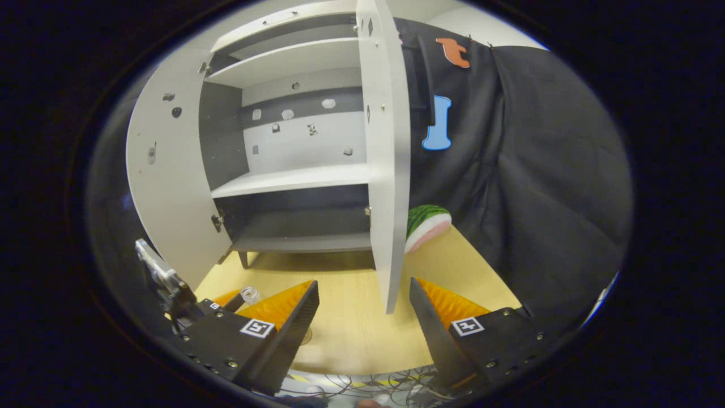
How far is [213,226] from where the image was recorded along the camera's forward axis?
39.5 cm

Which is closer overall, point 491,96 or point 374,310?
point 374,310

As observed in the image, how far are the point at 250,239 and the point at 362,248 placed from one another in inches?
15.52

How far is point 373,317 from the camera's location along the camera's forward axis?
0.372 meters

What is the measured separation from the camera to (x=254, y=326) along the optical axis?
0.061 meters

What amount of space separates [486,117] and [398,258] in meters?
0.865

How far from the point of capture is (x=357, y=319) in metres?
0.367

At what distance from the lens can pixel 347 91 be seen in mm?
519

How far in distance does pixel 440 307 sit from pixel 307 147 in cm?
65.1

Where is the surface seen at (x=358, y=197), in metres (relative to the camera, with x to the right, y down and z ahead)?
(-0.016, -0.049, 0.712)

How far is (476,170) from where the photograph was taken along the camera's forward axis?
755 millimetres

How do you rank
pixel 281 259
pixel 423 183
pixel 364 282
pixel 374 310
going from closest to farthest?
pixel 374 310 < pixel 364 282 < pixel 281 259 < pixel 423 183

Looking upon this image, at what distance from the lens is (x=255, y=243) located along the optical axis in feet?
1.707

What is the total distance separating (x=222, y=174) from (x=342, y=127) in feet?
1.485

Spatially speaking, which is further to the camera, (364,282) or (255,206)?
(255,206)

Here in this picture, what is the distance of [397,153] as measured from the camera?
141 millimetres

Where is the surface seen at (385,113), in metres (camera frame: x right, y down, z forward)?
(0.022, -0.104, 0.153)
